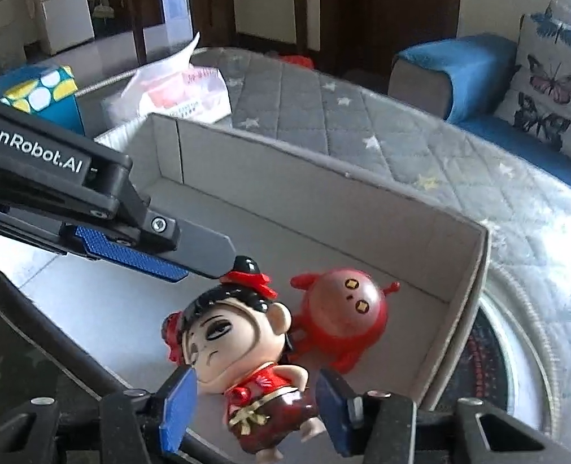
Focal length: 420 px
- Check if the spot at pixel [72, 289] is closer to camera than the spot at pixel [536, 81].
[A] No
[B] Yes
- [B] Yes
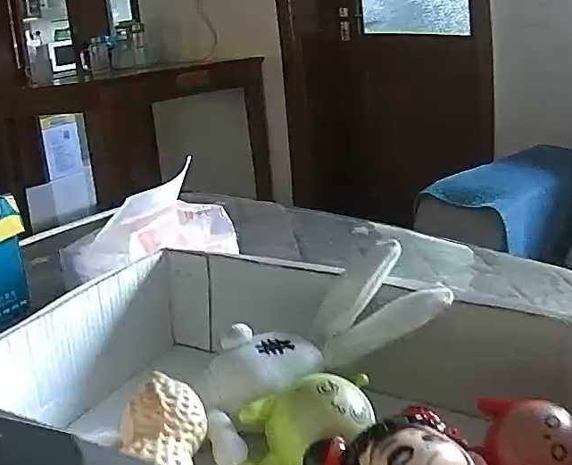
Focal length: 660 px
- Check if the spot at pixel [424, 32] is closer to camera than the spot at pixel [544, 143].
[A] Yes
[B] No
- [B] No
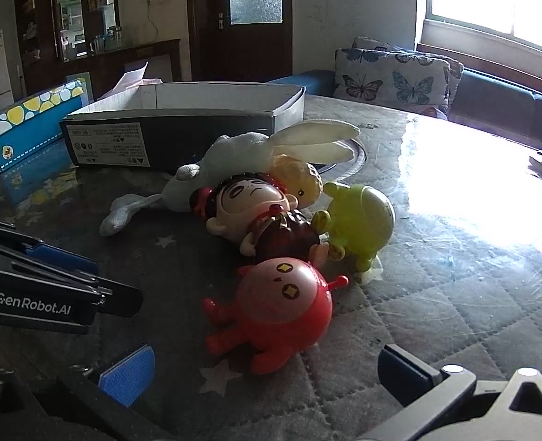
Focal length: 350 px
- Check if the spot at pixel [100, 79] is closer to camera than the spot at pixel [152, 151].
[A] No
[B] Yes
- [A] No
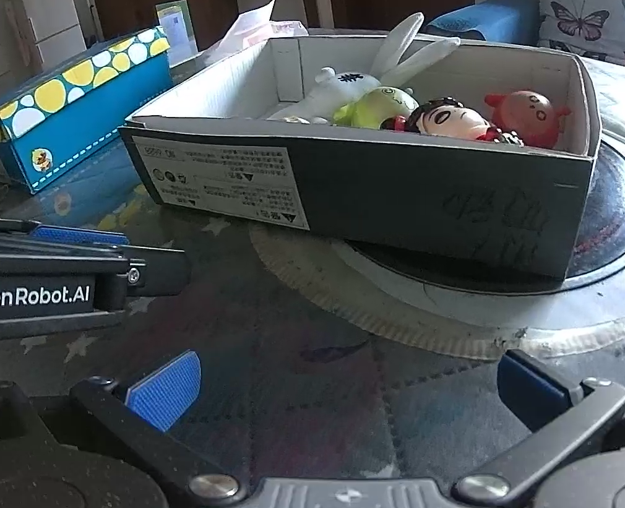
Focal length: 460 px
- Check if the spot at pixel [332, 221] is closer to camera than the spot at pixel [572, 308].
[A] No
[B] Yes
- [A] No
